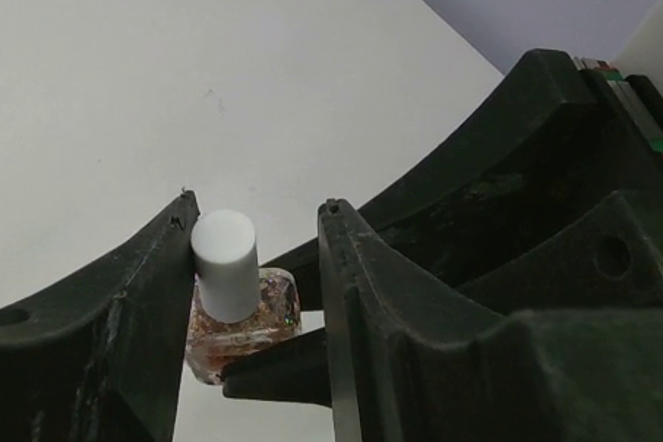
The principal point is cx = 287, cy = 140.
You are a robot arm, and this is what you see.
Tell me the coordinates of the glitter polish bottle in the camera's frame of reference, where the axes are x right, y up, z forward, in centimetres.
(-1.1, -4.3, 14.8)
